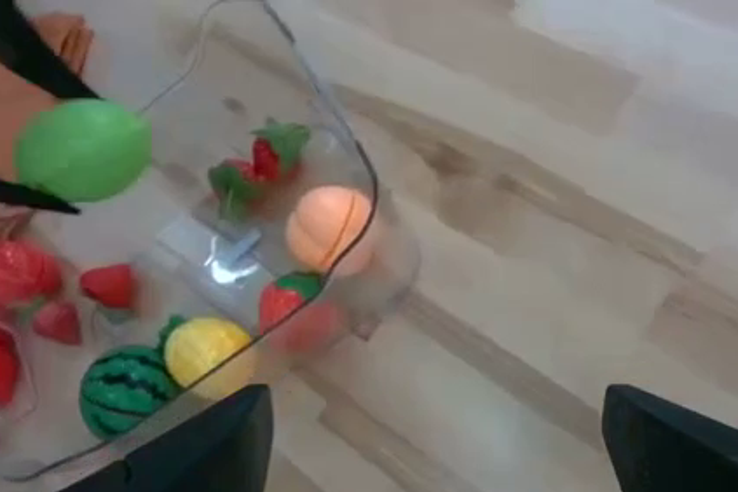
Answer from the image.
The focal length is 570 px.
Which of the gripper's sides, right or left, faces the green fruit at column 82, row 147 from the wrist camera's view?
left
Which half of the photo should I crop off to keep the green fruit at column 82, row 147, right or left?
right
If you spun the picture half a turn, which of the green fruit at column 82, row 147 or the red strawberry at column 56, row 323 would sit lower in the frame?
the green fruit
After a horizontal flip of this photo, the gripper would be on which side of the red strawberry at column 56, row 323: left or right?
left
